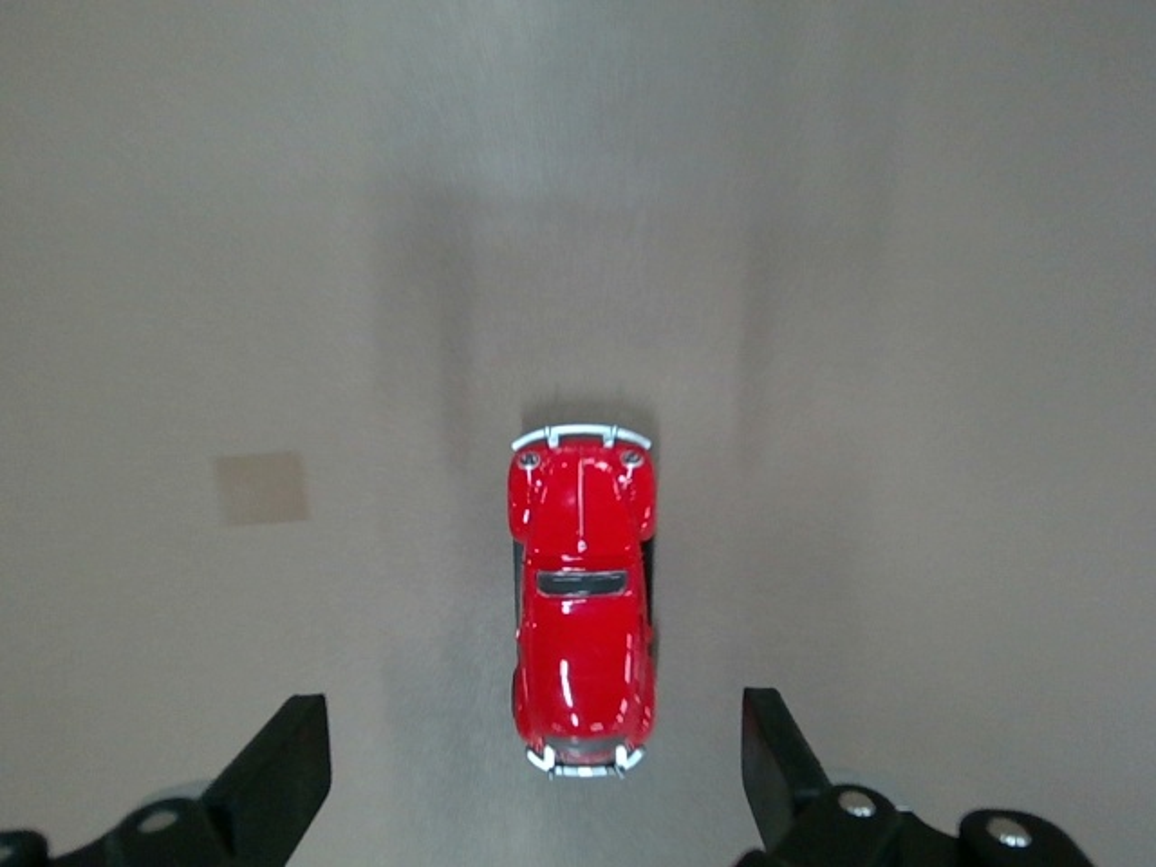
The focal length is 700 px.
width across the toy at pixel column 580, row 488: 39mm
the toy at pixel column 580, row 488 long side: 109mm
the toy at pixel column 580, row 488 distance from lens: 199mm
